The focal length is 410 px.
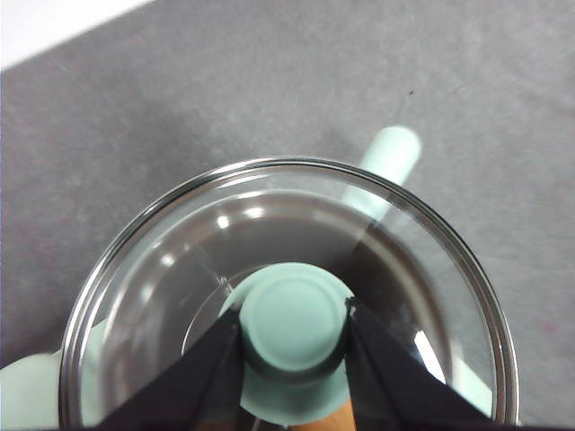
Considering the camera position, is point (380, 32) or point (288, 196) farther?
point (380, 32)

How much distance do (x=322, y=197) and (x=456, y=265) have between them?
2.47 inches

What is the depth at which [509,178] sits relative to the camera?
15.63 inches

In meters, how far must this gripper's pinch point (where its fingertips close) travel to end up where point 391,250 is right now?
0.069

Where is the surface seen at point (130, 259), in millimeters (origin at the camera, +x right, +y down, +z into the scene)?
(-66, 17, 164)

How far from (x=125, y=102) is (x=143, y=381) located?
0.324 m

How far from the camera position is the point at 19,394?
22.3 centimetres

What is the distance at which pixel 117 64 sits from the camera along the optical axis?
43.0 cm

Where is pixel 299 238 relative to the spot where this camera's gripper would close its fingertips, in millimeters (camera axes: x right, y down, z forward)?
(1, -20, 56)

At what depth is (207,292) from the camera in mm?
176

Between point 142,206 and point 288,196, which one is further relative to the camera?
point 142,206

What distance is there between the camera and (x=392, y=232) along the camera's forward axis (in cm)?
17.7

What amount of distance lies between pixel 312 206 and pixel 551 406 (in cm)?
27.3

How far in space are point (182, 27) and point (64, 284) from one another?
0.302 metres

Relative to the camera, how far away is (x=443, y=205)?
0.381 m

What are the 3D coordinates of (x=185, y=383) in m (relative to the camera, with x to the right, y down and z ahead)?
(-0.021, 0.033, 0.079)

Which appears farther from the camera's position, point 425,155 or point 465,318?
point 425,155

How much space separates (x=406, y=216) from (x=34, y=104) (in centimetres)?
39.5

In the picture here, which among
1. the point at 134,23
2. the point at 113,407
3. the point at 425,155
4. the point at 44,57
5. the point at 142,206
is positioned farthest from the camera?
the point at 134,23

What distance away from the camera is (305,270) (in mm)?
112

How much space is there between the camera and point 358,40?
1.522ft

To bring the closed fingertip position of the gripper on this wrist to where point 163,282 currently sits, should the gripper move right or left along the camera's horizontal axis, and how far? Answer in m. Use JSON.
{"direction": "left", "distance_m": 0.056}

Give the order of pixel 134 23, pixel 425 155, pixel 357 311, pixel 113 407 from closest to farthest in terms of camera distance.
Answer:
pixel 357 311 < pixel 113 407 < pixel 425 155 < pixel 134 23

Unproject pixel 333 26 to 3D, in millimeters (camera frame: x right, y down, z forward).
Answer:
(45, -218, 471)

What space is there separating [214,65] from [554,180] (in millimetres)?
363

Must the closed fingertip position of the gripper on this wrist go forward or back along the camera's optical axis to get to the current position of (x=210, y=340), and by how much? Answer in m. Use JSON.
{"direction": "back", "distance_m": 0.027}

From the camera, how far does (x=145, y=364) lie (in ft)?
0.535
